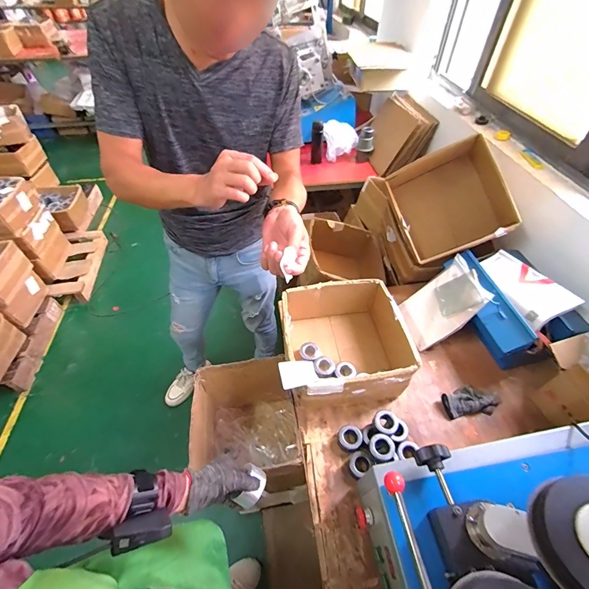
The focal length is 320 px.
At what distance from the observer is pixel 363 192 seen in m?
1.560

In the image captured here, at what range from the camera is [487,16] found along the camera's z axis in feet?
4.763

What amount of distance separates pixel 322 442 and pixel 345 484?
11.1cm

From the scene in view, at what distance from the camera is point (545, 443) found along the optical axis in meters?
0.623

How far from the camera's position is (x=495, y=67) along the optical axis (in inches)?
48.24

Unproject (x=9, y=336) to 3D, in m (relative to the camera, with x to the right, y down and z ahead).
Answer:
(-1.384, 0.205, 1.540)

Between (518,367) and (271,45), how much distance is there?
107.0cm

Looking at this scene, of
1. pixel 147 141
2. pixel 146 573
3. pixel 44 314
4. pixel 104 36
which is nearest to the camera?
pixel 146 573

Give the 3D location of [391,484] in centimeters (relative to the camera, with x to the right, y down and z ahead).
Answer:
(15.6, 30.5, 50.8)

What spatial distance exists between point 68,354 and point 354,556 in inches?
67.69

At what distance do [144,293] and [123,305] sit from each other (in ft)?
0.444

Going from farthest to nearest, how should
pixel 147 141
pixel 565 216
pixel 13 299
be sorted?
pixel 13 299 → pixel 565 216 → pixel 147 141

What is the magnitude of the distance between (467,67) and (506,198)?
41.50 inches

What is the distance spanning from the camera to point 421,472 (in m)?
0.610

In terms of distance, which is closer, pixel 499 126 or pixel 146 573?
pixel 146 573

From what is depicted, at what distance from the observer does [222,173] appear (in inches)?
20.21

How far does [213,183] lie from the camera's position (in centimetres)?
52.5

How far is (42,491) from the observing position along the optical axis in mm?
369

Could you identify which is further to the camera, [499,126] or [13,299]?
[13,299]

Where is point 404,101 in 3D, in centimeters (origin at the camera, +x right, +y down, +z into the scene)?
(56.5, -98.7, 162.5)

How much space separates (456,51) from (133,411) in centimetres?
233.6

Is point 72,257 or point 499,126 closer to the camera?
point 499,126

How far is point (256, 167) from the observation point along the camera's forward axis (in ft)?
1.694
